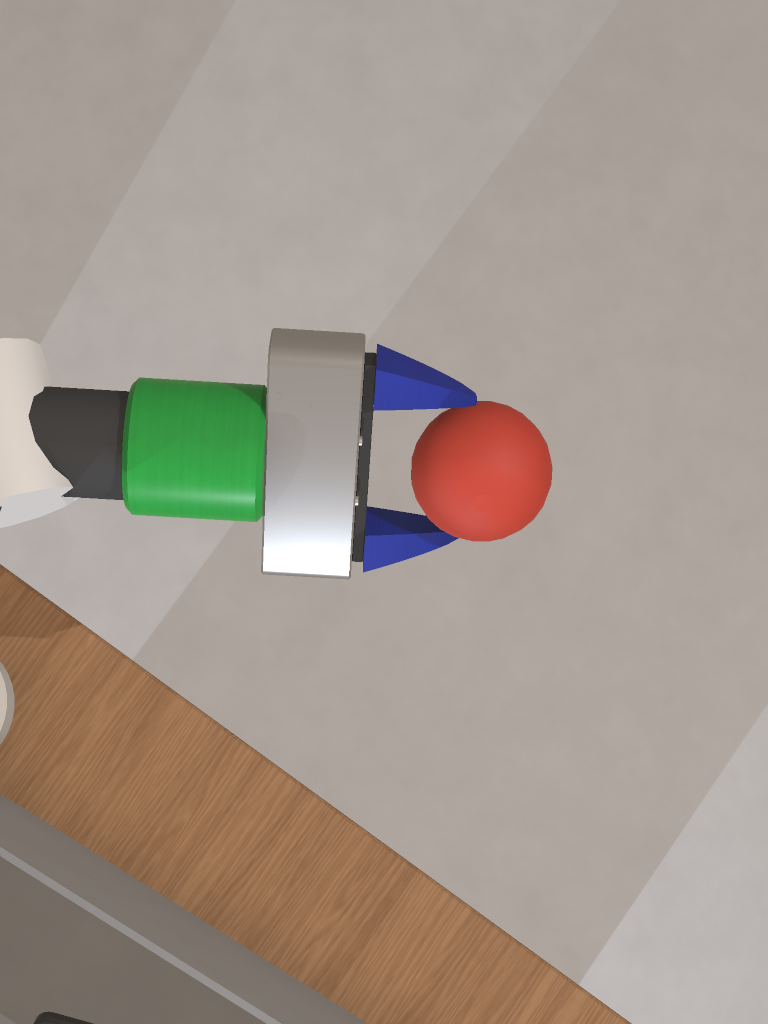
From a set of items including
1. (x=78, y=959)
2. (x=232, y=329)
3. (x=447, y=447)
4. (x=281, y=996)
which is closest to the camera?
(x=447, y=447)

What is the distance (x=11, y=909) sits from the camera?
3.834 feet

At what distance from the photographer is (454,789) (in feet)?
6.20

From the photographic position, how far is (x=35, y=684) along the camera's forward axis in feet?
3.92

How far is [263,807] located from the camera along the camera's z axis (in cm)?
118.7

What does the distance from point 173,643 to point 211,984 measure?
0.97 m

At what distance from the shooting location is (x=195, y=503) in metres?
0.83

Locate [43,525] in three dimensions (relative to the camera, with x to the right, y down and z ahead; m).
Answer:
(-0.387, 0.015, 1.922)

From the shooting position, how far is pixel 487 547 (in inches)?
76.04

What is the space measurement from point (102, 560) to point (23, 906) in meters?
0.78

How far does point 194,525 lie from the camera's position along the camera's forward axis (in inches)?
75.86

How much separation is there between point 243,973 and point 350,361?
0.44 metres

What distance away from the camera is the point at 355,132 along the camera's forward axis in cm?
200.3

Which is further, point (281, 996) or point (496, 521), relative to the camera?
point (281, 996)

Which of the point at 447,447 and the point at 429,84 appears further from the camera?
the point at 429,84

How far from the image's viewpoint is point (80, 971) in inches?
45.81

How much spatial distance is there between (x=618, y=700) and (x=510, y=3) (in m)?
0.84

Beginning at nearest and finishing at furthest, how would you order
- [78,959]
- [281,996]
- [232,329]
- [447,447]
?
[447,447], [281,996], [78,959], [232,329]

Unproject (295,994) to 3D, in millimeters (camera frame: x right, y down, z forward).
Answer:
(-57, 313, 1095)

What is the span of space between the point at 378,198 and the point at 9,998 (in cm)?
111.8

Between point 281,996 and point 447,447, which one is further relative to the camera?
point 281,996

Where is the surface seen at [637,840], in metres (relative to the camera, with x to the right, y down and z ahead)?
(0.283, 0.367, 1.886)

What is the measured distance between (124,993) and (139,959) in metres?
0.03
